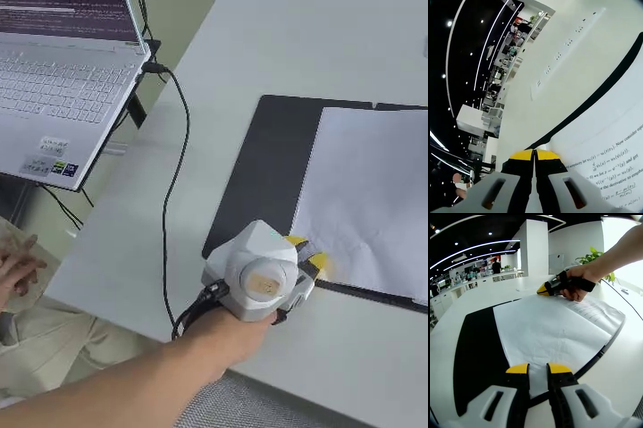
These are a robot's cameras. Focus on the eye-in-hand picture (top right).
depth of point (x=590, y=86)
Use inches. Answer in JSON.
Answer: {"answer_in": 3.9}
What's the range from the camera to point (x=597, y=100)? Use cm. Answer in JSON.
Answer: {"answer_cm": 8.2}
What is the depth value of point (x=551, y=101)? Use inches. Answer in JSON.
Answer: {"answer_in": 6.6}
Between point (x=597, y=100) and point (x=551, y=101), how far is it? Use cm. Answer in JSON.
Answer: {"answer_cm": 9.2}
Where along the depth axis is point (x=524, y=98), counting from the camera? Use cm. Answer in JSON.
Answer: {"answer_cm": 31.5}
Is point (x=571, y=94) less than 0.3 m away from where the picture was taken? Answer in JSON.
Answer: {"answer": true}
